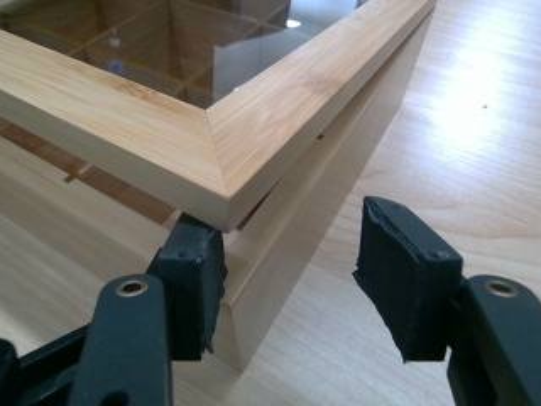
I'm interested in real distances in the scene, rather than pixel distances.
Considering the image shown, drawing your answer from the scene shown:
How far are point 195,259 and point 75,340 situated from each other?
0.02m

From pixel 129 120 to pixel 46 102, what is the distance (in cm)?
2.2

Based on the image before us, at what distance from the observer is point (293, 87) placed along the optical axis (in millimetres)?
107

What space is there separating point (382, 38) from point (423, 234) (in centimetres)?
11.3

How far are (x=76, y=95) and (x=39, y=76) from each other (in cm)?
1.6

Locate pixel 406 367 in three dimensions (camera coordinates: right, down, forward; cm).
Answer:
(6.2, 7.5, 16.7)

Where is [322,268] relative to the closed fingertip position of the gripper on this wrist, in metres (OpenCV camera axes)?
(0.021, 0.028, 0.086)

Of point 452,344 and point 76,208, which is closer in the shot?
point 452,344

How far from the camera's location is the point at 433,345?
0.08 m

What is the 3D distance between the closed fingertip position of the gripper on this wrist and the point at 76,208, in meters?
0.08

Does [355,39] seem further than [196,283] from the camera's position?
Yes

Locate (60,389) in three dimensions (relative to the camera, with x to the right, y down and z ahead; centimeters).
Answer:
(-3.2, 2.9, 5.5)

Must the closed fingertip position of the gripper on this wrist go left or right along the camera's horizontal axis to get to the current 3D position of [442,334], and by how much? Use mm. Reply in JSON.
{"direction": "right", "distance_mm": 28}

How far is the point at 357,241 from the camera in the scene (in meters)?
0.21

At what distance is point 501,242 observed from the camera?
210 mm

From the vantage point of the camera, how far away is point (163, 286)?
6.7cm

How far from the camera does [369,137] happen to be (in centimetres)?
20.9

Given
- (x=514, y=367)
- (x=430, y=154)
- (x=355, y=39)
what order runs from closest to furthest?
(x=514, y=367) < (x=355, y=39) < (x=430, y=154)

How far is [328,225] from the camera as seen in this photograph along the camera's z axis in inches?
8.31

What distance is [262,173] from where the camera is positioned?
0.08 m

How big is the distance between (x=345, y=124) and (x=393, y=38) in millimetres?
47

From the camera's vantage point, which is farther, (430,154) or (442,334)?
(430,154)

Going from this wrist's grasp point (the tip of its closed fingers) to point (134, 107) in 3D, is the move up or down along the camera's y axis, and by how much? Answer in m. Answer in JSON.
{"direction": "up", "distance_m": 0.030}

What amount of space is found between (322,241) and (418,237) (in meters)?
0.13

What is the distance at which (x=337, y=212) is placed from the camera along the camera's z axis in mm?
215

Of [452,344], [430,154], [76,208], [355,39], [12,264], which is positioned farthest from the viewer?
[430,154]

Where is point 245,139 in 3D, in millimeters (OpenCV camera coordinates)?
(-6, -15, 85)
